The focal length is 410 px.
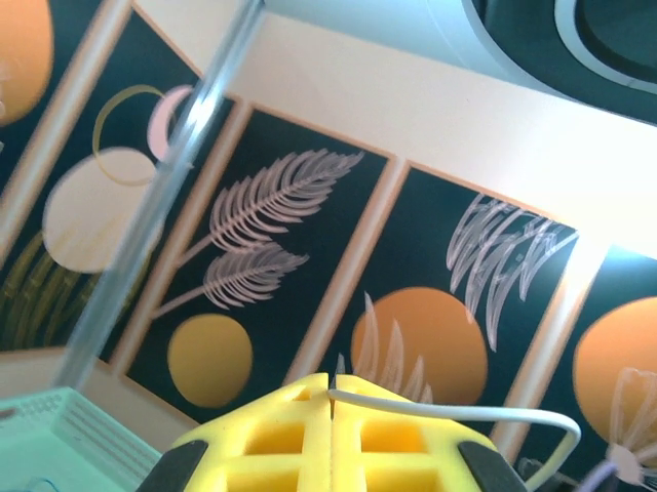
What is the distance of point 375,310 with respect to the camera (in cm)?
72.8

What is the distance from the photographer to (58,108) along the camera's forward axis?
0.60 meters

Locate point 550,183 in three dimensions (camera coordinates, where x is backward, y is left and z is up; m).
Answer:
(-0.686, -0.382, 0.110)

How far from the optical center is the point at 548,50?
87.81 inches

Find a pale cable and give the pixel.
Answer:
(462, 412)

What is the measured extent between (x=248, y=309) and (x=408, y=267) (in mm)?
312

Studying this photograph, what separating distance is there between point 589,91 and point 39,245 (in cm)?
269.3

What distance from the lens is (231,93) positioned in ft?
2.81

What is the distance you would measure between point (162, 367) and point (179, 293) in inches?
5.89

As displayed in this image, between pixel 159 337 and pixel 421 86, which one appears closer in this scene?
pixel 421 86

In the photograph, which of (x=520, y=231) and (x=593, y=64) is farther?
(x=593, y=64)

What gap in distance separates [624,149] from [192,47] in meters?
0.79

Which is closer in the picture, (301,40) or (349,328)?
(349,328)

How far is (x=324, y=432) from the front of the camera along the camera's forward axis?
0.217ft

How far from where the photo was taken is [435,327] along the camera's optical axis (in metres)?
0.70

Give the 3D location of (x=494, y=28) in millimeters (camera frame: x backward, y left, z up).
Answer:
(-2276, -950, 1247)

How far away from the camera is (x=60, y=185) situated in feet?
2.14

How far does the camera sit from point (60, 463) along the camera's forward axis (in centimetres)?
65.7
